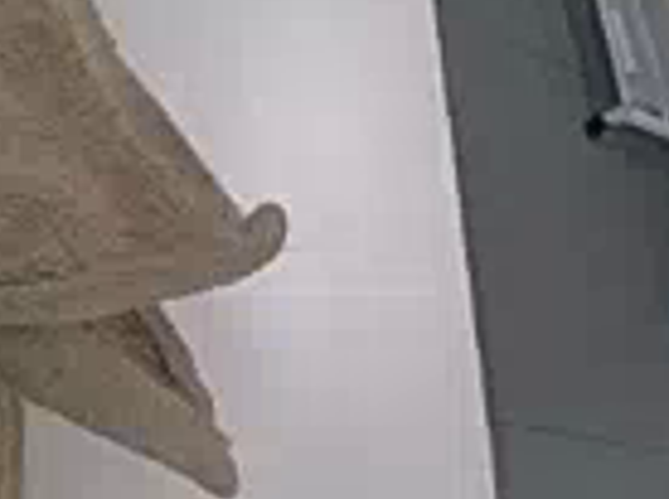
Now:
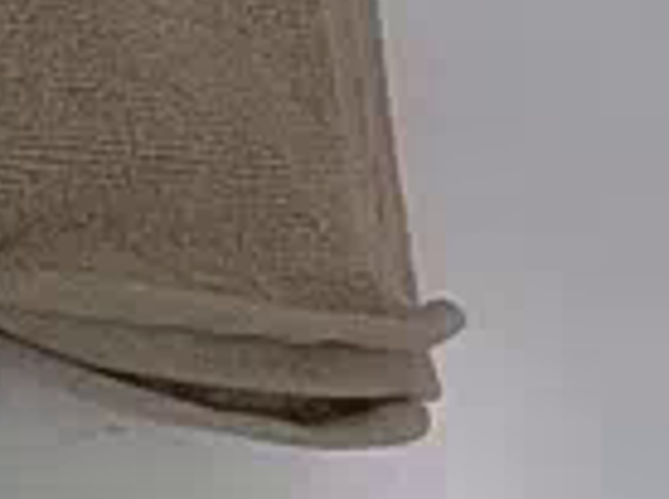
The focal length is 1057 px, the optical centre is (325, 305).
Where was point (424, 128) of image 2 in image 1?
out of view
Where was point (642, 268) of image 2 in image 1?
out of view
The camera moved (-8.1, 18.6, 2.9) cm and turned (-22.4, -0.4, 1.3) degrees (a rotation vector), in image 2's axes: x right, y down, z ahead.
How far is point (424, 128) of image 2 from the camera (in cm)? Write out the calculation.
In image 1: out of view, so can't triangulate
Estimated depth ≈ 30.1 cm
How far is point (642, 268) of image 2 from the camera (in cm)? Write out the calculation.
In image 1: out of view, so can't triangulate
Estimated depth ≈ 34.4 cm
